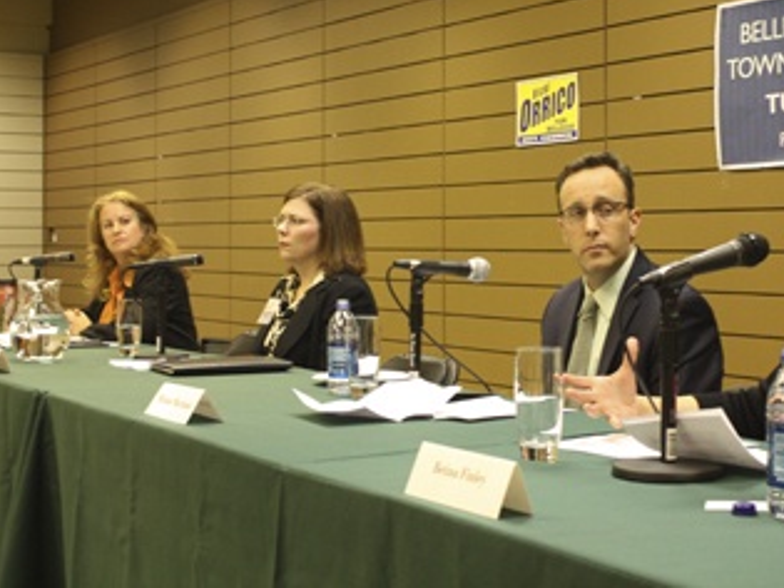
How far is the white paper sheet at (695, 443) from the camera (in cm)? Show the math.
Opposite edges: (623, 428), (764, 453)
Real size ~ 21.0 cm
Apparent size = sqrt((764 - 623)**2 + (453 - 428)**2) = 143 px
Focal length ~ 1310 px
Distance = focal length * real size / apparent size = 1310 * 21.0 / 143 = 192.4 cm
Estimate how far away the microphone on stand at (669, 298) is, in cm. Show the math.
Opposite edges: (713, 247), (662, 483)
Real size ~ 36.1 cm
Apparent size = sqrt((713 - 662)**2 + (483 - 247)**2) = 241 px
Distance = focal length * real size / apparent size = 1310 * 36.1 / 241 = 196.2 cm
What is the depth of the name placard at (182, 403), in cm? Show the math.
Opposite edges: (147, 405), (221, 420)
Real size ~ 14.7 cm
Apparent size = sqrt((221 - 147)**2 + (420 - 405)**2) = 76 px
Distance = focal length * real size / apparent size = 1310 * 14.7 / 76 = 253.4 cm
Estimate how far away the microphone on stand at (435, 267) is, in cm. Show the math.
Opposite edges: (390, 267), (490, 267)
Real size ~ 24.3 cm
Apparent size = 490 - 390 = 100 px
Distance = focal length * real size / apparent size = 1310 * 24.3 / 100 = 318.3 cm
